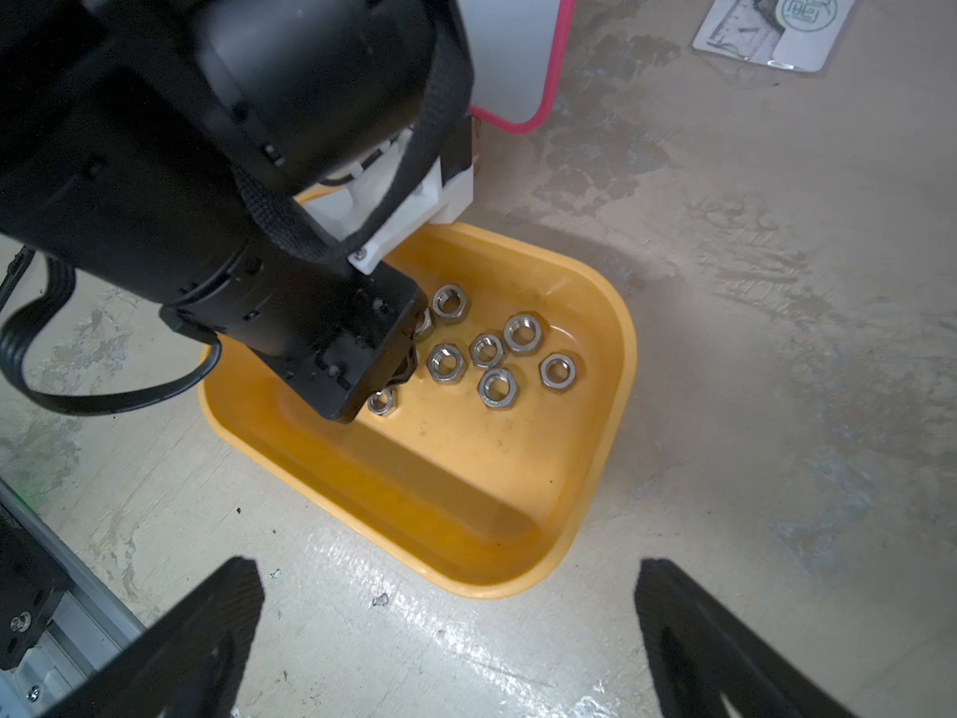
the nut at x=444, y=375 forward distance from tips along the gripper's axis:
17.8 cm.
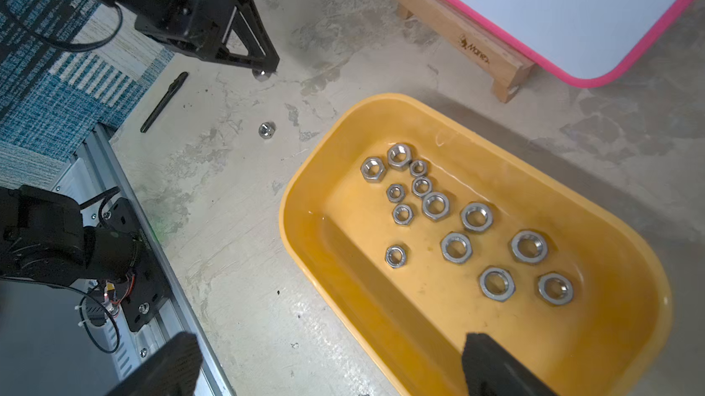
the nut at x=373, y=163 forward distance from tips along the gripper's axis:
22.5 cm.
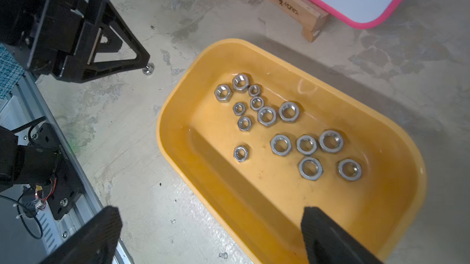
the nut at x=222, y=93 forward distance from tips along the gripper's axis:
21.8 cm.
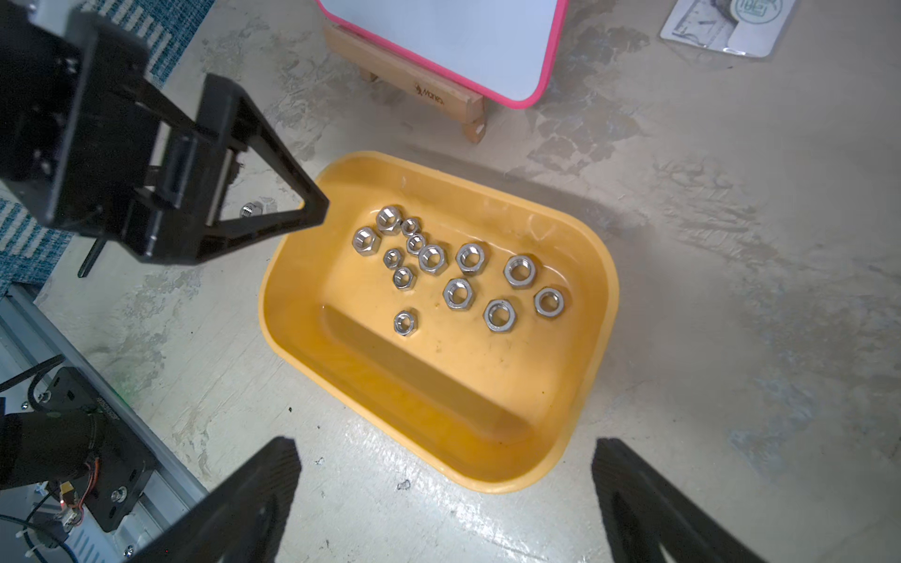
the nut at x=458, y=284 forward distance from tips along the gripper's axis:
17.7 cm.
